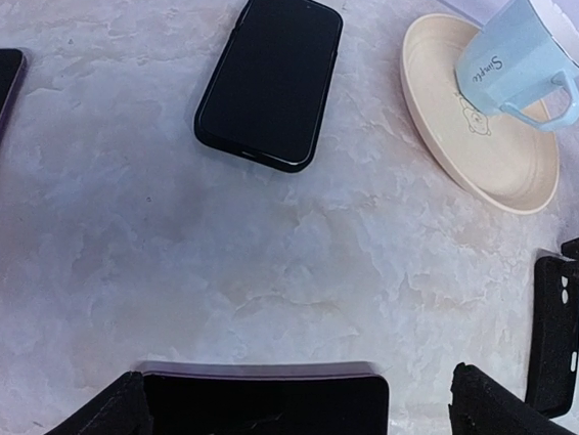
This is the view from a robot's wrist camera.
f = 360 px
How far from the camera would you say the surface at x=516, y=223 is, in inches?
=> I'd estimate 11.0 in.
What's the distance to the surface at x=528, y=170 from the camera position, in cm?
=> Close to 29.5 cm.
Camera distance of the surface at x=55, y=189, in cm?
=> I'd estimate 17.6 cm.
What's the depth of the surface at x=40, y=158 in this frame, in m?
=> Its depth is about 0.177 m.
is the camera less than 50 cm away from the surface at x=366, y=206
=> Yes.
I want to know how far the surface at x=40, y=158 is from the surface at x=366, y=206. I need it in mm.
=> That's roughly 208 mm.
